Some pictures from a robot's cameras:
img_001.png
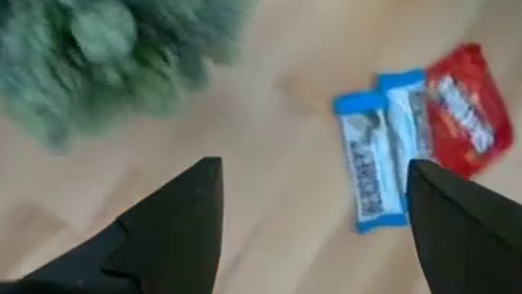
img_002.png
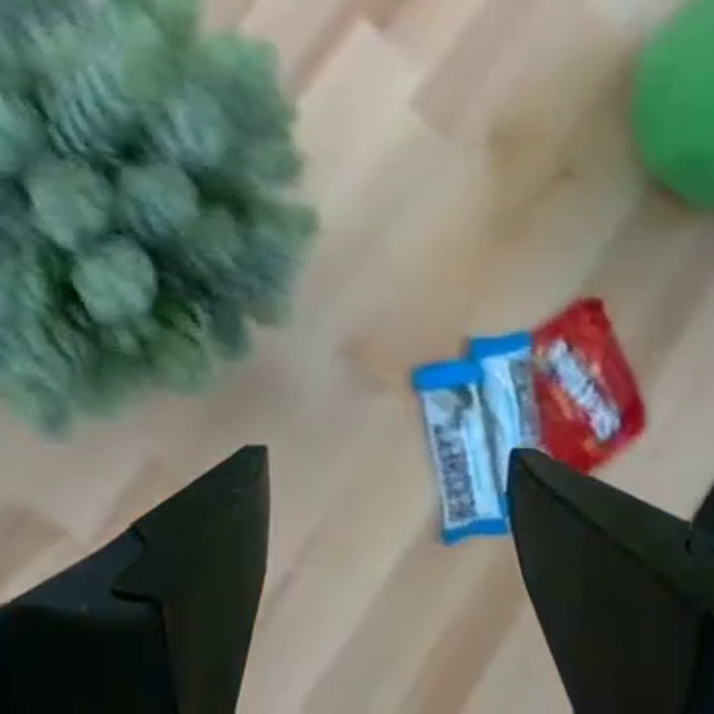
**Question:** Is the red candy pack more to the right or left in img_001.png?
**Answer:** Right

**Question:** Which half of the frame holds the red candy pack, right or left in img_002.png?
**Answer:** Right

